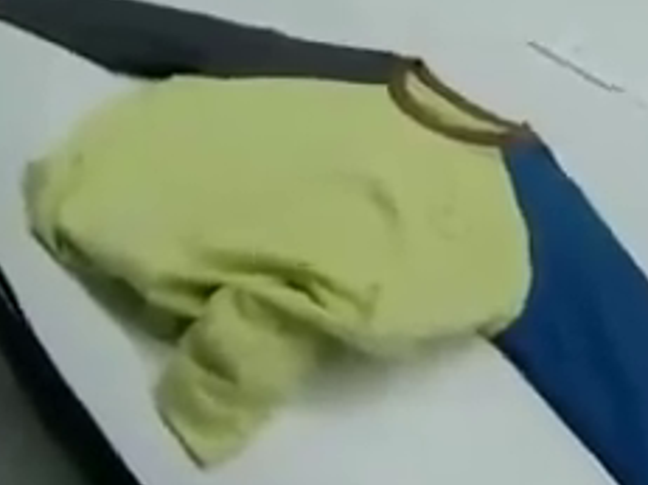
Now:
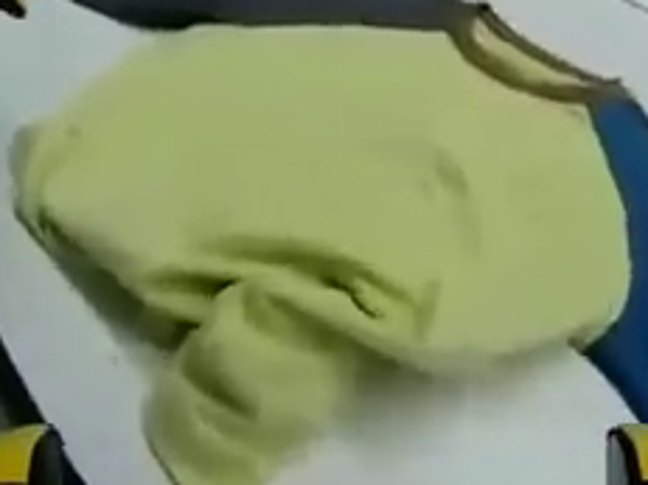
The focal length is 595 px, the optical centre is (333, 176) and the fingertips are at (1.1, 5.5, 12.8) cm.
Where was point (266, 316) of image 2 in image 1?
[252, 313]
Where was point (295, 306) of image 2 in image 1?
[275, 305]
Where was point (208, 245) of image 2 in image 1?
[204, 260]
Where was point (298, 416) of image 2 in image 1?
[271, 386]
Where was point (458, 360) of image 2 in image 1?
[393, 344]
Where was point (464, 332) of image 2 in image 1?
[396, 322]
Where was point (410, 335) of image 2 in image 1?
[358, 325]
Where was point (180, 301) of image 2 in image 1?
[183, 302]
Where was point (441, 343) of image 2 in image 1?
[380, 330]
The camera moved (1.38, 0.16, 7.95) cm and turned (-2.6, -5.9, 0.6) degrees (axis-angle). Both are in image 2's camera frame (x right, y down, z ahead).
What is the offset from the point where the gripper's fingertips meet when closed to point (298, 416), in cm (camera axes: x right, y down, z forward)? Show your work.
In image 1: (271, 386)
Lens distortion: large, but it has little effect on this depth
With the camera's turn undone = (271, 386) rotated by (2.6, 5.9, -0.6) degrees = (335, 355)
Disparity in y = 355 - 416 = -61 px
Pixels from centre = 355 - 176 = 179 px
Depth = (focal length · move down - pixels from centre · move ahead) / disparity = (595 · 0.16 - 179 · 7.95) / (-61) = (95.2 - 1423.05) / (-61) = -1327.85 / (-61) = 21.8 cm
Right of the camera ≈ -1.4 cm
Down from the camera ≈ 9.4 cm
From the fingertips = (right, down, depth) - fingertips = (-1.4, 9.4, 21.8) - (1.1, 5.5, 12.8) = (-2.5, 3.9, 9.0) cm
Is that point where the fingertips would close? no
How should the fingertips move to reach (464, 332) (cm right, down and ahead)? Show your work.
In image 1: (396, 322)
Lens distortion: small
With the camera's turn undone = (396, 322) rotated by (2.6, 5.9, -0.6) degrees = (459, 295)
Disparity in y = 295 - 332 = -37 px
Pixels from centre = 295 - 176 = 119 px
Depth = (focal length · move down - pixels from centre · move ahead) / disparity = (595 · 0.16 - 119 · 7.95) / (-37) = (95.2 - 946.05) / (-37) = -850.85 / (-37) = 23.0 cm
Right of the camera ≈ 5.3 cm
Down from the camera ≈ 6.3 cm
From the fingertips = (right, down, depth) - fingertips = (5.3, 6.3, 23.0) - (1.1, 5.5, 12.8) = (4.2, 0.8, 10.2) cm
Is that point where the fingertips would close? no
